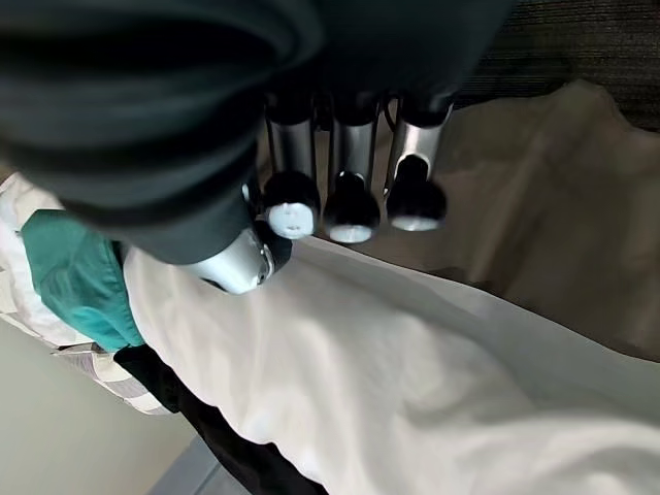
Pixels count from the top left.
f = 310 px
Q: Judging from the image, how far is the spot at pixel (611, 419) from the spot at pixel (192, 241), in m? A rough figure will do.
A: Roughly 0.15 m.
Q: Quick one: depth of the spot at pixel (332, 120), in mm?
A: About 105 mm.
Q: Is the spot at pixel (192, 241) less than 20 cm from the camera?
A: Yes.
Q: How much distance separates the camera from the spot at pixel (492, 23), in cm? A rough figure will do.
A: Somewhere near 6 cm.
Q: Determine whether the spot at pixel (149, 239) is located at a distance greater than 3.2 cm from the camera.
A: Yes.
